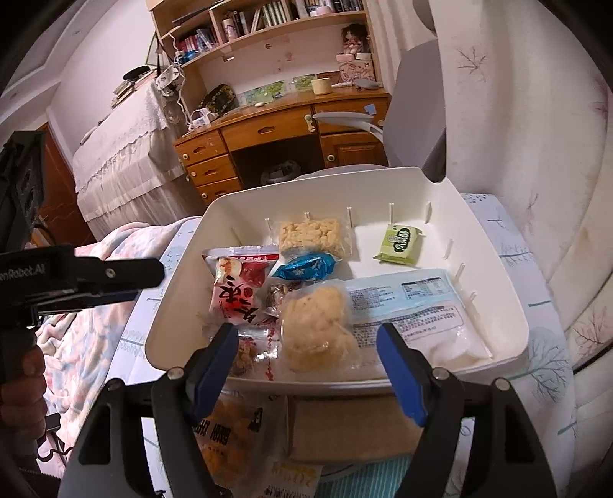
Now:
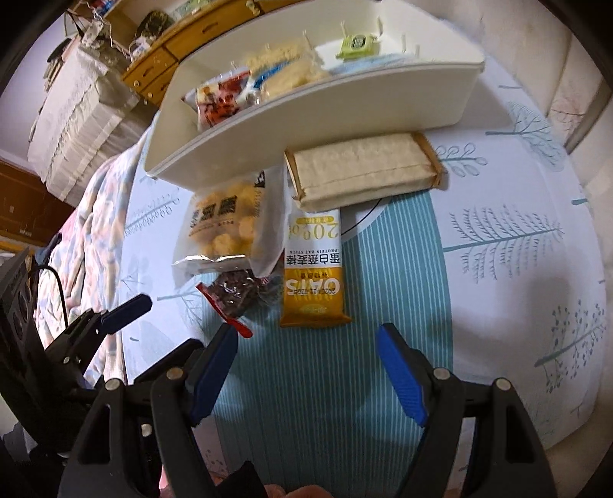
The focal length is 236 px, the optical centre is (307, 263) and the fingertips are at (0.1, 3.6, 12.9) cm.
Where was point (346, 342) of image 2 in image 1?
out of view
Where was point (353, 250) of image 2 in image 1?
[325, 492]
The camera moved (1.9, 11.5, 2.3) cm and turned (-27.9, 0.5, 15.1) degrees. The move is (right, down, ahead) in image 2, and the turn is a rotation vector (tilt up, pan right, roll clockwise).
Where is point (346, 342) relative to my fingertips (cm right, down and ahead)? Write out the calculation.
In image 1: out of view, so can't triangulate
Depth ≈ 17.6 cm
Right of the camera ≈ 3.0 cm
Down from the camera ≈ 6.2 cm
Offset = (right, down, depth) - fingertips = (3.0, 6.2, 17.6) - (0.1, 3.6, 12.9) = (2.9, 2.6, 4.7) cm
Would the fingertips close on that exact spot? no
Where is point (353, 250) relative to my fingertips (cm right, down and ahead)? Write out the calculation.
In image 1: (325, 492)
Lens distortion: too large to triangulate
Depth ≈ 18.5 cm
Right of the camera = (x - centre x) * depth / focal length = (353 - 307) * 18.5 / 236 = 3.6 cm
Down from the camera = (y - centre y) * depth / focal length = (250 - 263) * 18.5 / 236 = -1.0 cm
Offset = (right, down, depth) - fingertips = (3.6, -1.0, 18.5) - (0.1, 3.6, 12.9) = (3.5, -4.6, 5.6) cm
Would the fingertips close on that exact spot? no
